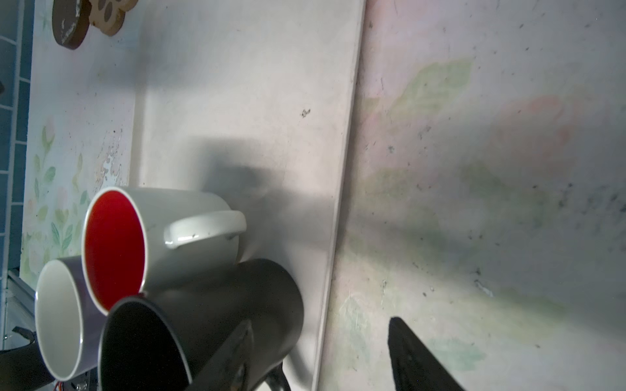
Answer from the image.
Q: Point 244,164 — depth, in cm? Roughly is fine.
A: That's 21 cm.
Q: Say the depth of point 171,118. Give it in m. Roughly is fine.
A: It's 0.25 m away.
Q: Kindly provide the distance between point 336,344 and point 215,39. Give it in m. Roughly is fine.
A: Somewhere around 0.29 m.
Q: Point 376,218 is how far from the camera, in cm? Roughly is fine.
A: I'd estimate 16 cm.
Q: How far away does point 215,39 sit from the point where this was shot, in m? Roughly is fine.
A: Maybe 0.22 m.
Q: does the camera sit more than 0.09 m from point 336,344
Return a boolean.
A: true
